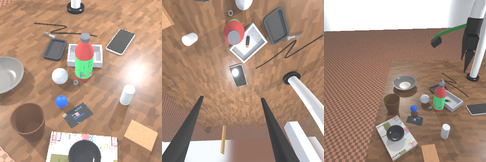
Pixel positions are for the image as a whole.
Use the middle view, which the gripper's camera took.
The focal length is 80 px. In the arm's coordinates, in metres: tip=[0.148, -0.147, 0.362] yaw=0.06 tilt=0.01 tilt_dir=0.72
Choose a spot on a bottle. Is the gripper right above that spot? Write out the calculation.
Bottle: at (234, 33)
Going straight down, the gripper lands at: (233, 47)
Error right in the picture ≈ 0.001 m
Error up in the picture ≈ 0.085 m
Picture right, in the arm's axes = (cos(yaw), sin(yaw)) = (cos(0.06), sin(0.06)) = (0.998, 0.060)
Picture up, in the arm's axes = (-sin(yaw), cos(yaw)) = (-0.060, 0.998)
Move = error right * picture right + error up * picture up = 0.001 * (0.998, 0.060) + 0.085 * (-0.060, 0.998) = (-0.004, 0.085) m
Target = tip + move = (0.148, -0.147) + (-0.004, 0.085) = (0.144, -0.062) m
Distance to move = sqrt((-0.004)^2 + 0.085^2) = 0.085 m
Lined up (within 0.02 m)? 0.085 >= 0.02, so no
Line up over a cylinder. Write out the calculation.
Cylinder: at (189, 39)
Going straight down, the gripper lands at: (233, 47)
Error right in the picture ≈ -0.160 m
Error up in the picture ≈ 0.047 m
Picture right, in the arm's axes = (cos(yaw), sin(yaw)) = (cos(0.06), sin(0.06)) = (0.998, 0.060)
Picture up, in the arm's axes = (-sin(yaw), cos(yaw)) = (-0.060, 0.998)
Move = error right * picture right + error up * picture up = -0.160 * (0.998, 0.060) + 0.047 * (-0.060, 0.998) = (-0.163, 0.037) m
Target = tip + move = (0.148, -0.147) + (-0.163, 0.037) = (-0.015, -0.110) m
Distance to move = sqrt((-0.163)^2 + 0.037^2) = 0.167 m
Lined up before the move (within 0.02 m)? 0.167 >= 0.02, so no
